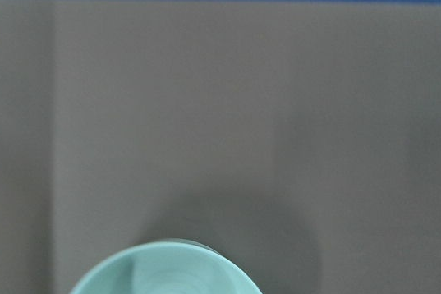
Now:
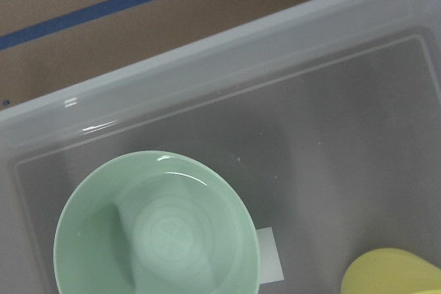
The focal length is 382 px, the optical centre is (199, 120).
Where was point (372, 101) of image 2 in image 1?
out of view
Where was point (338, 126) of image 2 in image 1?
out of view
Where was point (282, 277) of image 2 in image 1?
out of view
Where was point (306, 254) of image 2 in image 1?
out of view
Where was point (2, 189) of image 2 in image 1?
out of view
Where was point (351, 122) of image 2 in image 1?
out of view
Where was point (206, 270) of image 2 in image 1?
out of view
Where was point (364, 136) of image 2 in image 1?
out of view
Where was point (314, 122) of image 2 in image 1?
out of view
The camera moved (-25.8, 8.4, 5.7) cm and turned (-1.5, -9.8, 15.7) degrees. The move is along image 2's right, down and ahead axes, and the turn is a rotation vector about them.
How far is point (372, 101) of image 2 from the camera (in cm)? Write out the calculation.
Same point in image 1: out of view, so can't triangulate
Estimated depth ~ 23.6 cm
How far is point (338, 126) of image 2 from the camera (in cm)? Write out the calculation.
Same point in image 1: out of view, so can't triangulate
Estimated depth ~ 23.9 cm
